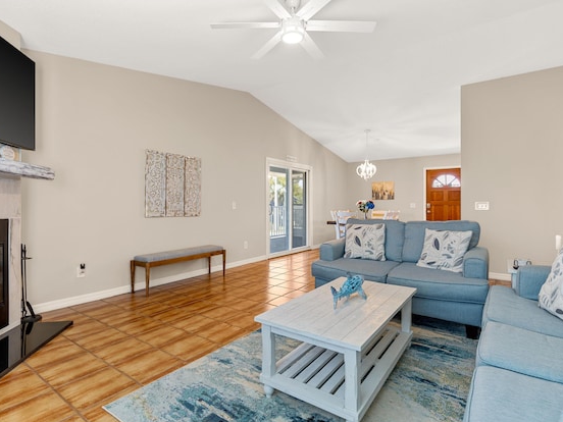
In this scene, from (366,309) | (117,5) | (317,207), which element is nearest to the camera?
(366,309)

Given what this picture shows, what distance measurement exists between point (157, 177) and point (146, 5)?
205 cm

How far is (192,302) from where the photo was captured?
3.41 metres

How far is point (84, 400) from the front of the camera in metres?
1.70

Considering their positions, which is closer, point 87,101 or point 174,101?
point 87,101

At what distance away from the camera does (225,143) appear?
16.5 ft

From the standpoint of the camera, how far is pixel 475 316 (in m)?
2.55

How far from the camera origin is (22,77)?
8.32 feet

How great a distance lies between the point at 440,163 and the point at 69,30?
827 centimetres

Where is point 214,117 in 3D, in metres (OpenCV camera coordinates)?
(-1.06, -1.47, 4.80)

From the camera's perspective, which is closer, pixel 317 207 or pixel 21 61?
pixel 21 61

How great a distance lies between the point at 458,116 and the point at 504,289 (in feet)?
14.4

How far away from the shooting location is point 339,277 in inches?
119

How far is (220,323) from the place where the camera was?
2.82 meters

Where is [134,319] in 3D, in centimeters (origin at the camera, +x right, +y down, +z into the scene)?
(-141, 104, 288)

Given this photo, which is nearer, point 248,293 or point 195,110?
point 248,293

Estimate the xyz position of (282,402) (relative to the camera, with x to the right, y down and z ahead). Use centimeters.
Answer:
(0, 105, 170)

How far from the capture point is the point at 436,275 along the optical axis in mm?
2807

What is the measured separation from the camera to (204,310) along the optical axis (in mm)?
3163

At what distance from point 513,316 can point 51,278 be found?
3.91 m

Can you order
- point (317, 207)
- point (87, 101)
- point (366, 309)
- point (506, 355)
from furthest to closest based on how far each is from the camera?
1. point (317, 207)
2. point (87, 101)
3. point (366, 309)
4. point (506, 355)

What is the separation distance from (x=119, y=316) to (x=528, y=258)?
5.11 meters

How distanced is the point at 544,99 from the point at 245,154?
426cm
